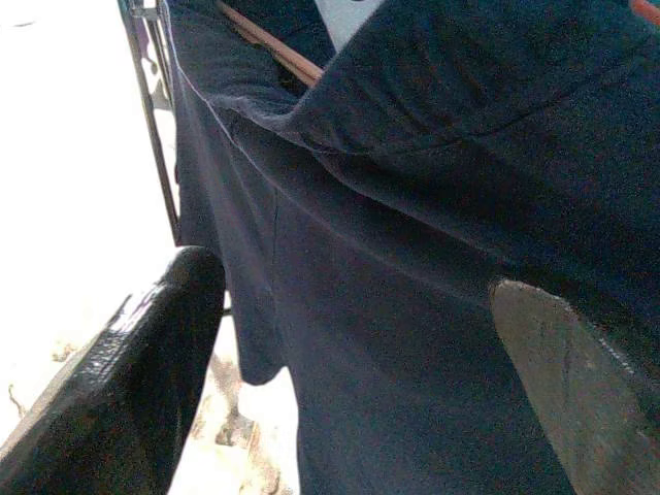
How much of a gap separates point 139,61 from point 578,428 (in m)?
0.742

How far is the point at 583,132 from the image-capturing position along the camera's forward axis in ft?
0.259

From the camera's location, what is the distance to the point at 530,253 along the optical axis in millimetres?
97

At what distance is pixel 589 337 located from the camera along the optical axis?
6.6cm

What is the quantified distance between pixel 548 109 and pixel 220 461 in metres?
0.737

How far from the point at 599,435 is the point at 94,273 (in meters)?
0.990

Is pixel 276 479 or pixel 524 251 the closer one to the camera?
pixel 524 251

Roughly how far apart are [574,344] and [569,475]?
0.075 ft

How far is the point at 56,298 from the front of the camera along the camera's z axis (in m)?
0.851

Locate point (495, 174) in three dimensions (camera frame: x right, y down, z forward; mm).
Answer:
(37, -17, 95)

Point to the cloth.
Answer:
(413, 205)

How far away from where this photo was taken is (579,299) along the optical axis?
7.2cm

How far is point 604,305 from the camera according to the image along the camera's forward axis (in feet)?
0.227

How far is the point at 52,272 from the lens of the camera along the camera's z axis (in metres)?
0.885

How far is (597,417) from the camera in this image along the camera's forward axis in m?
0.064

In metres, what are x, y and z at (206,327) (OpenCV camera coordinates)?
(-0.027, 0.017, 0.088)

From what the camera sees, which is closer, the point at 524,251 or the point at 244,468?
the point at 524,251

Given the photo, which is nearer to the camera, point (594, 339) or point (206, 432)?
point (594, 339)
